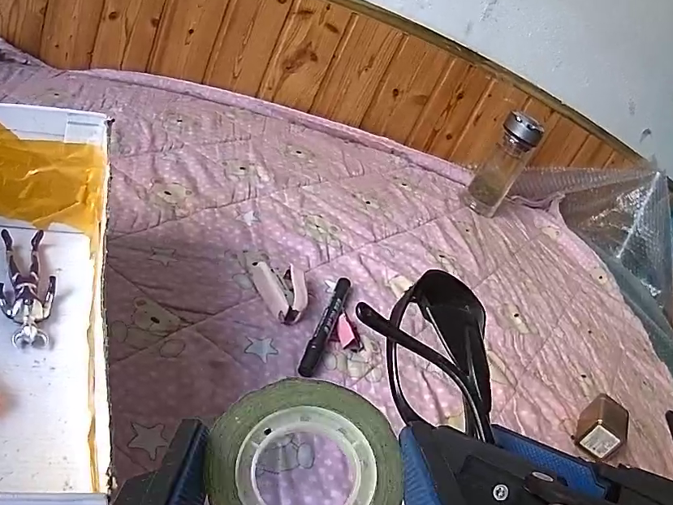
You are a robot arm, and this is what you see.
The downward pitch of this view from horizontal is 32 degrees.
